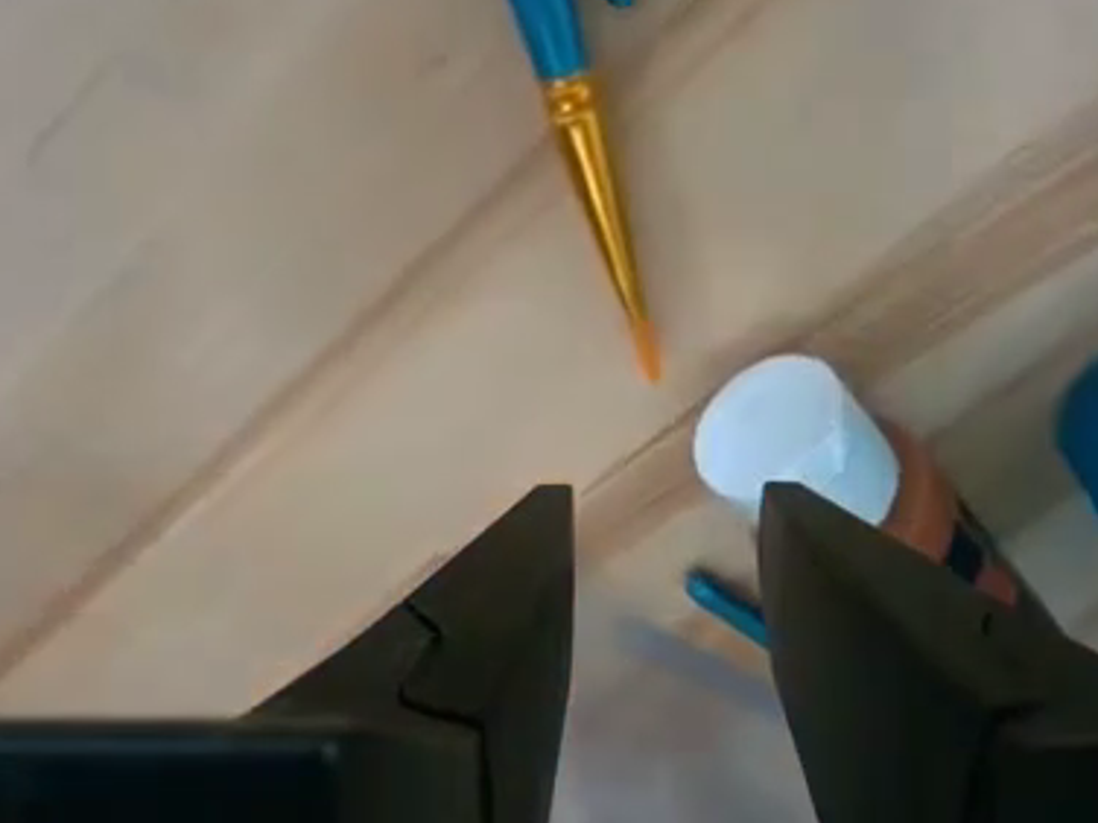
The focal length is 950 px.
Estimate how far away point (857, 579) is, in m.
0.079
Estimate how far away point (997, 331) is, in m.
0.170
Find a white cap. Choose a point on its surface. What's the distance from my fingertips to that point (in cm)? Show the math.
Where the fingertips would meet: at (674, 519), depth: about 11.0 cm
White cap: at (784, 433), depth: about 15.1 cm
Forward = object depth - fingertip depth = 15.1 - 11.0 = 4.1 cm
Right of the fingertips: about 2.1 cm
Down from the fingertips: about -0.6 cm
Straight-line distance = sqrt(forward^2 + right^2 + down^2) = sqrt(4.1^2 + 2.1^2 + (-0.6)^2) = 4.6 cm
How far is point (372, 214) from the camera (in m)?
0.136
